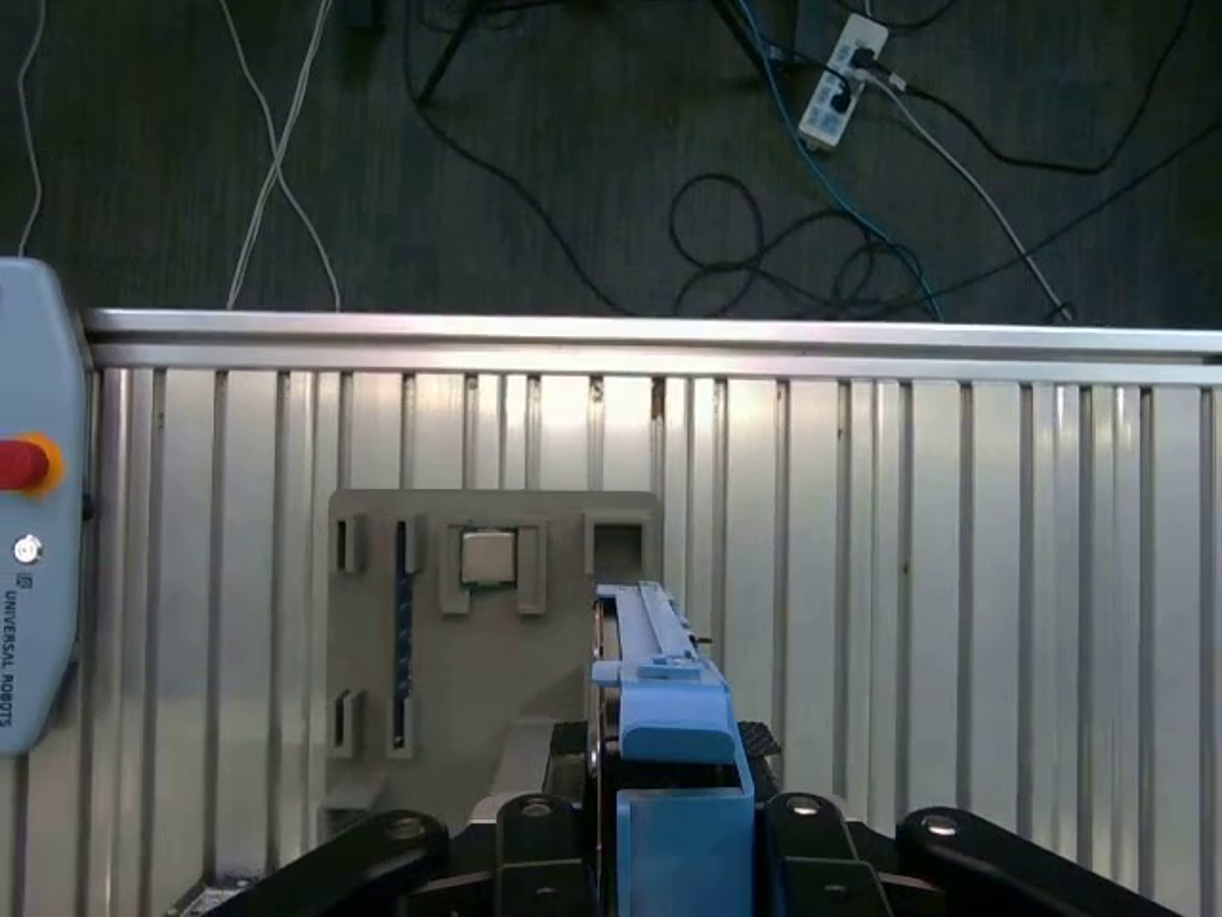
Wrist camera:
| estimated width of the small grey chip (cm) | 3.2 |
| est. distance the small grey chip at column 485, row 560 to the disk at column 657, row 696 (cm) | 34.4 |
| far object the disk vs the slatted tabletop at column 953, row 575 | slatted tabletop |
